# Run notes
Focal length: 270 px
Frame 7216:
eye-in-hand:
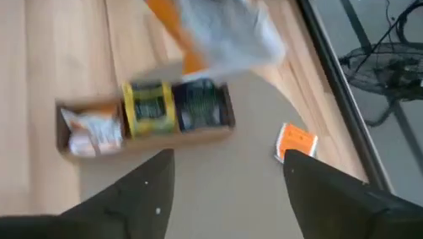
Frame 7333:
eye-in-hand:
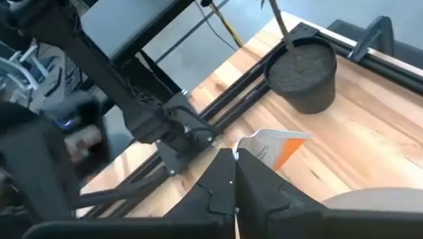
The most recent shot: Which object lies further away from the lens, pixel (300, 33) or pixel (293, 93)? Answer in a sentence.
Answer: Between pixel (300, 33) and pixel (293, 93), the one lying at greater depth is pixel (300, 33).
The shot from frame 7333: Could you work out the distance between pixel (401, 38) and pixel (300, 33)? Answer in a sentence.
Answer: The direct distance between pixel (401, 38) and pixel (300, 33) works out to 1234 millimetres.
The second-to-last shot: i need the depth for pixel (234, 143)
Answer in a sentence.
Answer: As far as I can tell, pixel (234, 143) is 453 millimetres from the camera.
